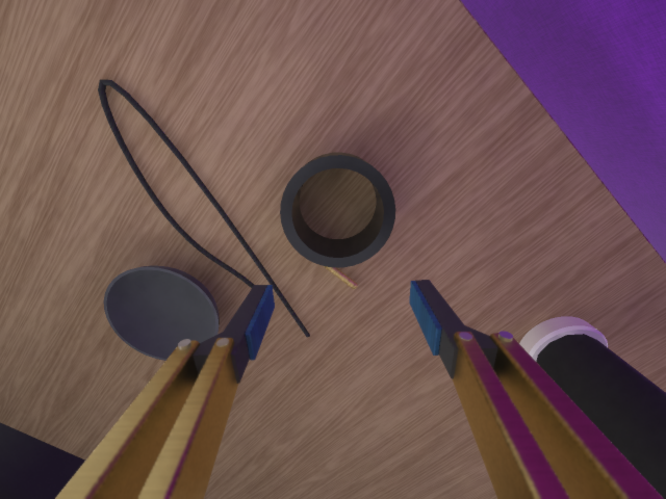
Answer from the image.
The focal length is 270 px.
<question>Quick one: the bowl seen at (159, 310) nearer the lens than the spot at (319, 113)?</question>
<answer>no</answer>
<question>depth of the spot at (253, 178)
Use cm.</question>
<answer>26.3 cm, roughly.</answer>
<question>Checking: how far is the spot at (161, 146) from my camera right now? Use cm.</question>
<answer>Depth: 25.3 cm.</answer>
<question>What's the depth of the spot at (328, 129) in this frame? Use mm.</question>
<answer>Around 246 mm.</answer>
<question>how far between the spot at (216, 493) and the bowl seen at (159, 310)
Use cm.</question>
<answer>They're about 36.5 cm apart.</answer>
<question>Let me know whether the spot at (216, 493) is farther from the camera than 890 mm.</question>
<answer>no</answer>
